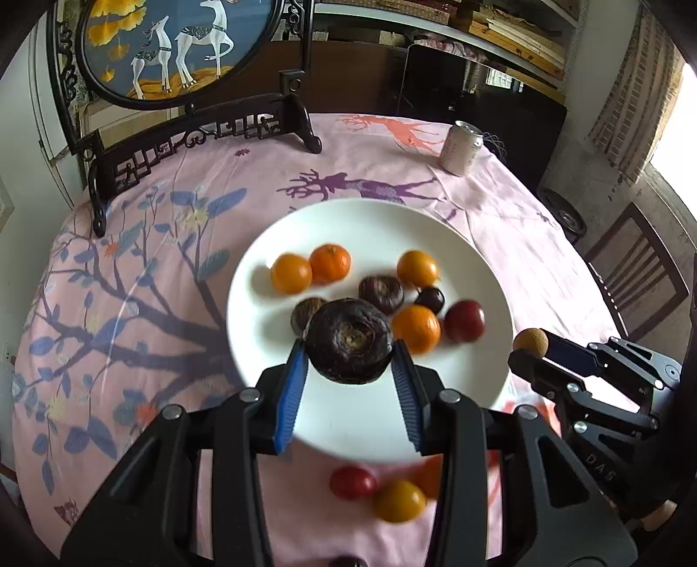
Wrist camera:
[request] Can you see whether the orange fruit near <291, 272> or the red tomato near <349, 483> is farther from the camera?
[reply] The orange fruit
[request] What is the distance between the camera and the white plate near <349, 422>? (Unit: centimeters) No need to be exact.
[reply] 18 centimeters
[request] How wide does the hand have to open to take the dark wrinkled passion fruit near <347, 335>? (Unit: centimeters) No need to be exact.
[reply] 4 centimeters
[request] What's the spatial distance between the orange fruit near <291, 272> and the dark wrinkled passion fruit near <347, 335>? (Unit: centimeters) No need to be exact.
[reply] 12 centimeters
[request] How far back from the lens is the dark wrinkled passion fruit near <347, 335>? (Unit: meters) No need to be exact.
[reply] 0.11 meters
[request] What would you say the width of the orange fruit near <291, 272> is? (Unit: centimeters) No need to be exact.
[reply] 3 centimeters
